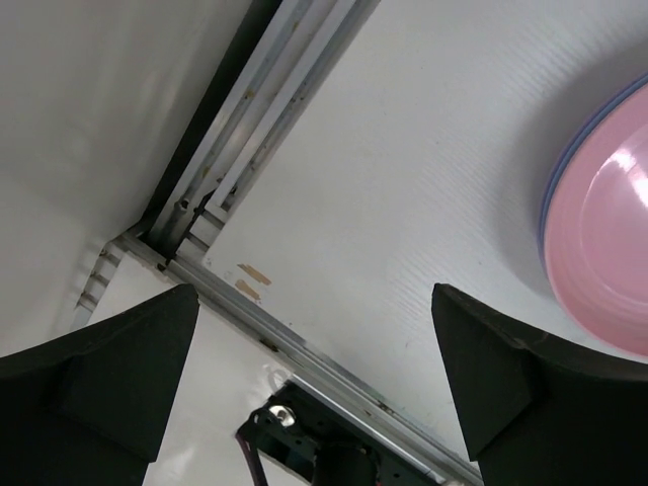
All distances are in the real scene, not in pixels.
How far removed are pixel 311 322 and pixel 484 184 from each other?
0.604ft

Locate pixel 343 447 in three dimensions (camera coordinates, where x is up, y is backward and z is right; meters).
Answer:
(-0.197, -0.391, 0.017)

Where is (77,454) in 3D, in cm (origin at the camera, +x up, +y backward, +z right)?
(-4.2, -8.0, -5.1)

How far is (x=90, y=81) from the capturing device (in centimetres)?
21.0

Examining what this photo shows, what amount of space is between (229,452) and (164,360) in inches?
15.15

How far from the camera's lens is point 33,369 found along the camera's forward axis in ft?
0.236

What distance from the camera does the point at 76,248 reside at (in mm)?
331

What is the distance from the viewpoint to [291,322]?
359 millimetres

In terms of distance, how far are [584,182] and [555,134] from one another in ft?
0.125

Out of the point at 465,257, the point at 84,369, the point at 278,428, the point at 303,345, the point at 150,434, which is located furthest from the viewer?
the point at 278,428

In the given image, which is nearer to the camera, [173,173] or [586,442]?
[586,442]

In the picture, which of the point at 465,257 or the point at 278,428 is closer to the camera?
the point at 465,257

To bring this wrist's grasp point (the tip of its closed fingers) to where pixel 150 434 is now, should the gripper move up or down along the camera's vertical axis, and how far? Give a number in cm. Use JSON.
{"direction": "down", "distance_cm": 3.7}

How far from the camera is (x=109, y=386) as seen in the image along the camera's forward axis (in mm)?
92

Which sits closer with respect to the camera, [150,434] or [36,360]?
[36,360]

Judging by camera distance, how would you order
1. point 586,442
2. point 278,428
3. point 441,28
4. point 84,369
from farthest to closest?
point 278,428 → point 441,28 → point 84,369 → point 586,442

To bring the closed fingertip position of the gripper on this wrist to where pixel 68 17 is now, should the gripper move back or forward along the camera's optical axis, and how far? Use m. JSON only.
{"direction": "forward", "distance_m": 0.022}

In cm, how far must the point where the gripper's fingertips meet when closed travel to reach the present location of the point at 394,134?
16.8

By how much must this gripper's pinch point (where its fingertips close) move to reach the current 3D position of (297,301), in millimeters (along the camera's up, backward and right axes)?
(-30, -199, -20)

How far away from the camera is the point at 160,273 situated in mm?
365

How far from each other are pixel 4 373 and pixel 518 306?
12.68 inches

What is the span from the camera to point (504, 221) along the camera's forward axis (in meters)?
0.287

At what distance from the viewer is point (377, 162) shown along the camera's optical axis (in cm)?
28.7

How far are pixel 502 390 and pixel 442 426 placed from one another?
32.7 centimetres

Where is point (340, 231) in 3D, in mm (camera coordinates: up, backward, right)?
(14, -314, 11)

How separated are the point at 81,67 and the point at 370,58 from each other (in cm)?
16.8

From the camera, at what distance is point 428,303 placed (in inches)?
12.84
